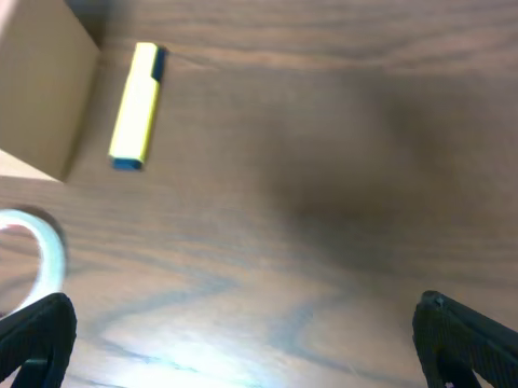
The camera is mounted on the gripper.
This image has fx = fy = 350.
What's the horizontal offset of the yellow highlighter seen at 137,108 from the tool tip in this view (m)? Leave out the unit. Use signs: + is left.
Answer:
0.088
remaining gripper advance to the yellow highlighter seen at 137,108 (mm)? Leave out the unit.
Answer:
223
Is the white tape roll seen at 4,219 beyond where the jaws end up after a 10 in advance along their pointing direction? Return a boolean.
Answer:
False
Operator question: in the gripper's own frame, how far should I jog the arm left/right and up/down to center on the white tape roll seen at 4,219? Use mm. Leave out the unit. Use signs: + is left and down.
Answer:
(193, 66)
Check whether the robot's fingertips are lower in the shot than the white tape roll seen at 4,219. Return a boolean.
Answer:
True
